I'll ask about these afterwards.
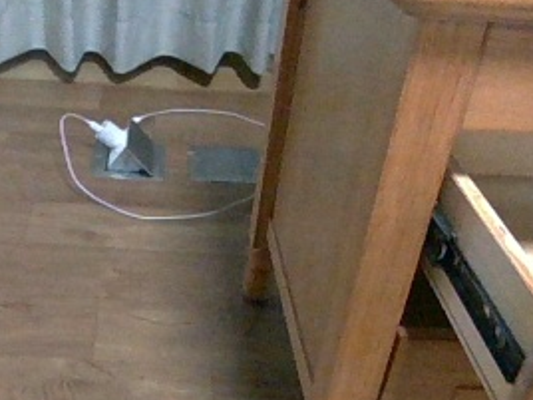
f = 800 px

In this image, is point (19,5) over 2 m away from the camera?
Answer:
No
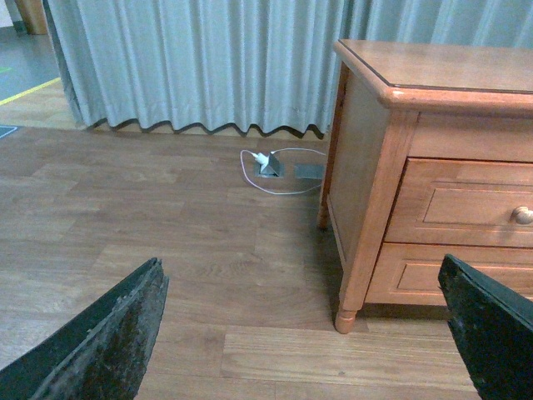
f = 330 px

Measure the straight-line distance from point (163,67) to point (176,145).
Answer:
0.34 m
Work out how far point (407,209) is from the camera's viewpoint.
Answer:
0.50 m
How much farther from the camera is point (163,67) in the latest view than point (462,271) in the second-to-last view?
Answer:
0.93 m
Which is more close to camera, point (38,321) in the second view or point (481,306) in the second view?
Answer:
Point (481,306) in the second view
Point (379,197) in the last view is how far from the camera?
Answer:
0.48 m
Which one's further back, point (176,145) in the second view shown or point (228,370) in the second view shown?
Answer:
Point (176,145) in the second view shown
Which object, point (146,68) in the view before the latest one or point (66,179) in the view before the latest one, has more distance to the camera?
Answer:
Point (146,68) in the view before the latest one
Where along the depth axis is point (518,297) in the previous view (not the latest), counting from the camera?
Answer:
0.42 m
